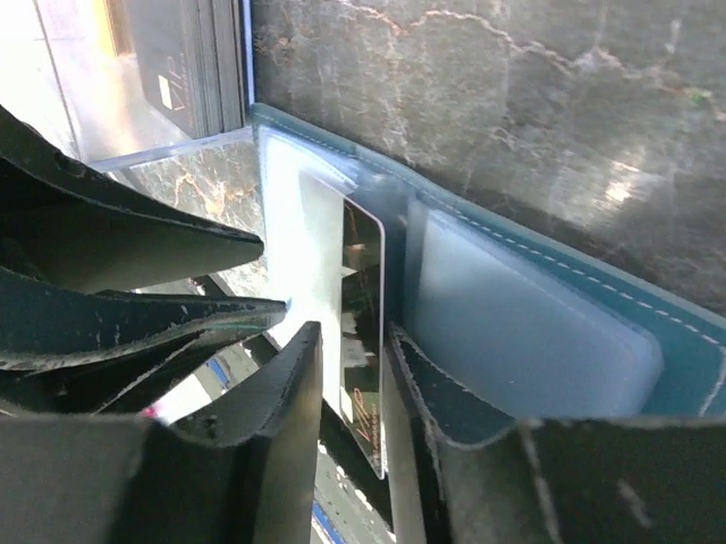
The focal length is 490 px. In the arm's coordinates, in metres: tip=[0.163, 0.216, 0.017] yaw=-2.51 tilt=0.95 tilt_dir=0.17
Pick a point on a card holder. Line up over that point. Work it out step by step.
Card holder: pixel (687, 357)
Spot straight below the gripper: (353, 329)
Offset right in the picture ≈ 0.080 m
Offset up in the picture ≈ 0.035 m (measured in the arm's xy plane; from this camera angle, the point appears below the landing spot)
Picture right, in the arm's axes = (cos(yaw), sin(yaw)) = (cos(-2.51), sin(-2.51)) = (-0.807, -0.590)
Picture up, in the arm's axes = (-sin(yaw), cos(yaw)) = (0.590, -0.807)
Move = offset right · picture right + offset up · picture up = 0.080 · (-0.807, -0.590) + 0.035 · (0.590, -0.807) = (-0.044, -0.075) m
Goal = tip + move = (0.163, 0.216) + (-0.044, -0.075) = (0.119, 0.141) m
Length of the move = √((-0.044)² + (-0.075)²) = 0.087 m
Lined up before moving (within 0.02 m)? 0.087 ≥ 0.02, so no
